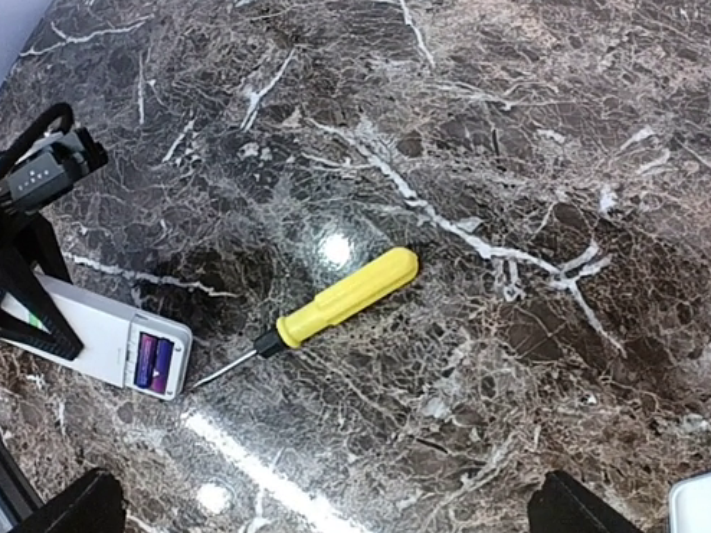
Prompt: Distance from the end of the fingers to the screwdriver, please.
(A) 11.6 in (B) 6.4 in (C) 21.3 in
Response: B

